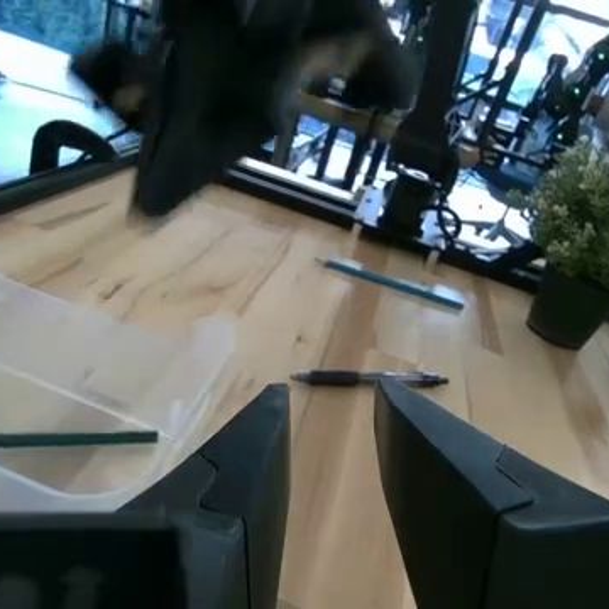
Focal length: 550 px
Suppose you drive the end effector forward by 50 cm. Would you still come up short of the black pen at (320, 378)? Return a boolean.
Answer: false
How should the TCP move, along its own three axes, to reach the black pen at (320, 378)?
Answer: 1.9 cm right, 13.2 cm down and 27.1 cm forward
